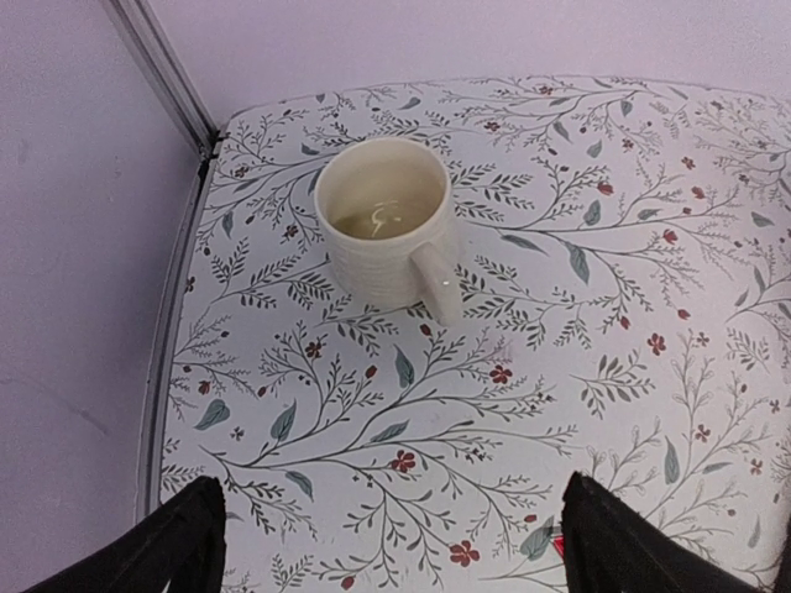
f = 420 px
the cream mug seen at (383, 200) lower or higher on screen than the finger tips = higher
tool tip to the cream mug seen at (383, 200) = 26 centimetres
